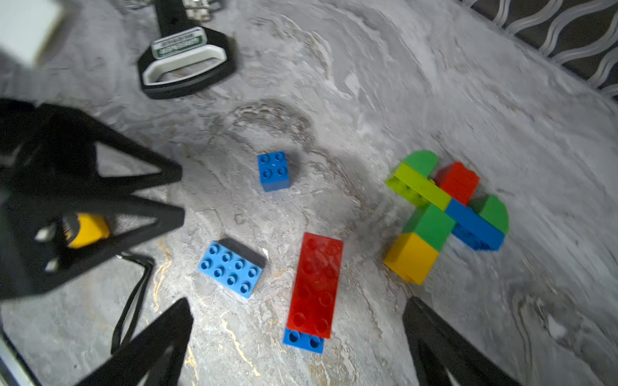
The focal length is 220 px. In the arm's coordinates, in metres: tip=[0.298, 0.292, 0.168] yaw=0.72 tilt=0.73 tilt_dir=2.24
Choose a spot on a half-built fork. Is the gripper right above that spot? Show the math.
Half-built fork: at (444, 206)
Where the gripper would land: (297, 289)
Error right in the image: about 0.163 m
Error up in the image: about 0.070 m
Image right, in the arm's axes = (cos(yaw), sin(yaw)) = (cos(0.72), sin(0.72)) = (0.752, 0.659)
Image up, in the arm's axes = (-sin(yaw), cos(yaw)) = (-0.659, 0.752)
Move = error right * image right + error up * image up = 0.163 * (0.752, 0.659) + 0.070 * (-0.659, 0.752) = (0.076, 0.160) m
Goal = tip + move = (0.298, 0.292) + (0.076, 0.160) = (0.374, 0.452) m
Distance to move = sqrt(0.076^2 + 0.160^2) = 0.177 m
Lined up (within 0.02 m)? 0.177 >= 0.02, so no
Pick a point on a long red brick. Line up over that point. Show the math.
Long red brick: at (316, 283)
Where the gripper would land: (297, 289)
Error right in the image: about 0.013 m
Error up in the image: about 0.003 m
Image right, in the arm's axes = (cos(yaw), sin(yaw)) = (cos(0.72), sin(0.72)) = (0.752, 0.659)
Image up, in the arm's axes = (-sin(yaw), cos(yaw)) = (-0.659, 0.752)
Move = error right * image right + error up * image up = 0.013 * (0.752, 0.659) + 0.003 * (-0.659, 0.752) = (0.008, 0.011) m
Goal = tip + move = (0.298, 0.292) + (0.008, 0.011) = (0.306, 0.303) m
Distance to move = sqrt(0.008^2 + 0.011^2) = 0.014 m
Lined up to begin with (within 0.02 m)? 0.014 < 0.02, so yes
